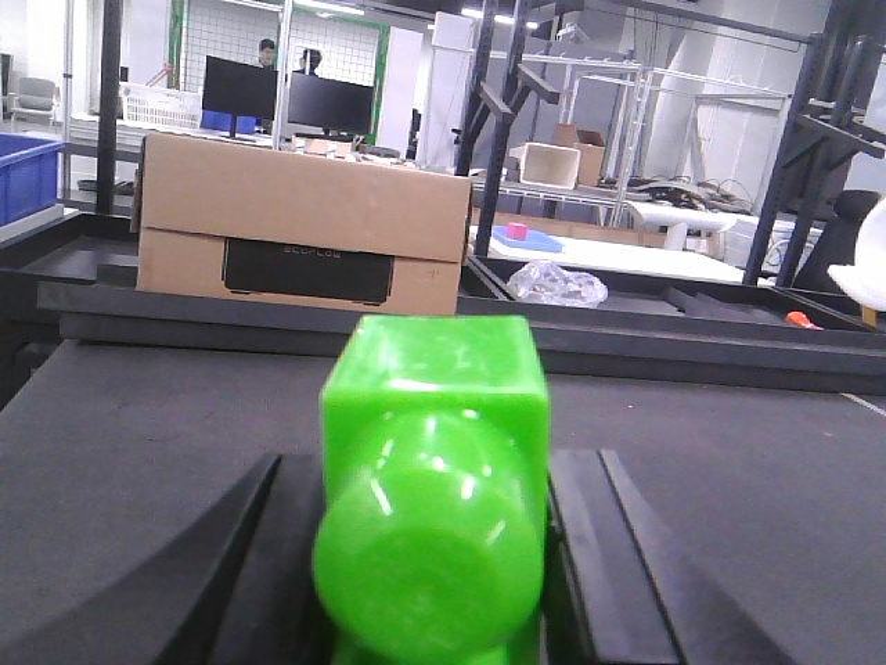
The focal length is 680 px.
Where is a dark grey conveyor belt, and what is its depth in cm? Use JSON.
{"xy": [126, 444], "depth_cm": 69.3}
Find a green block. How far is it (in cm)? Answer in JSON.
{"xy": [432, 402], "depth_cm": 9.2}
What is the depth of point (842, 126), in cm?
209.2
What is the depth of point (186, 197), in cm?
91.5
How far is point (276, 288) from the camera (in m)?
0.969
